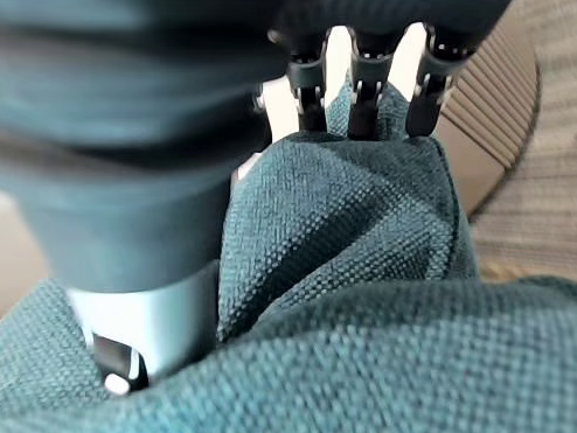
Q1. which is deeper the spot at (33, 414) or the spot at (251, 319)
A1. The spot at (251, 319).

Q2. Who is nearer to the camera, the spot at (297, 348) or the spot at (484, 202)?
A2. The spot at (297, 348).

Q3. If I'm looking through this camera, how far away is the spot at (126, 364)?
A3. 2.8 inches.

